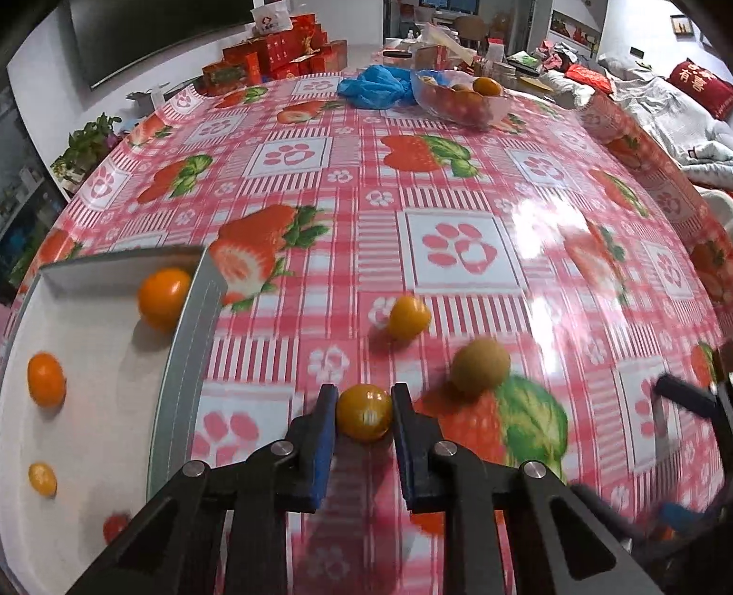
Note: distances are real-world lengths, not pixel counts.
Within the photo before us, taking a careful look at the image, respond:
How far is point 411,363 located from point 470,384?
3.1cm

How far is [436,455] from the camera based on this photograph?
72 mm

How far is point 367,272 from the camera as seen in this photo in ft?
0.546

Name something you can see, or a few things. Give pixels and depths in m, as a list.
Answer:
- tan round fruit (481, 365): 0.114 m
- small orange-yellow fruit (409, 318): 0.133 m
- crumpled blue bag (373, 88): 0.302 m

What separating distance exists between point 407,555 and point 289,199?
229 mm

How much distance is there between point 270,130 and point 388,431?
320mm

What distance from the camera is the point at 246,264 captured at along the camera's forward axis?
0.172m

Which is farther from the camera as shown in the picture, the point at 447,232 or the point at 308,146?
the point at 308,146

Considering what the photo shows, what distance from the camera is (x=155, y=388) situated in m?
0.123

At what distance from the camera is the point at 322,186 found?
21.3 centimetres

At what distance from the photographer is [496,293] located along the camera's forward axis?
0.522ft

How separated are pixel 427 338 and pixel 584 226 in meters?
0.189

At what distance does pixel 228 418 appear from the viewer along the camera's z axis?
0.397ft

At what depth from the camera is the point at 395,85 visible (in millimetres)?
304

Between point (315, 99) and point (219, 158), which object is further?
point (315, 99)

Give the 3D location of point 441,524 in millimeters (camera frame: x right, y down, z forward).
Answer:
(33, 96, 95)

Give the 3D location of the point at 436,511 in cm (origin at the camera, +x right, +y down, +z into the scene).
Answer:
(1.9, 5.7, 6.2)

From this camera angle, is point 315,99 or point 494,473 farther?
point 315,99
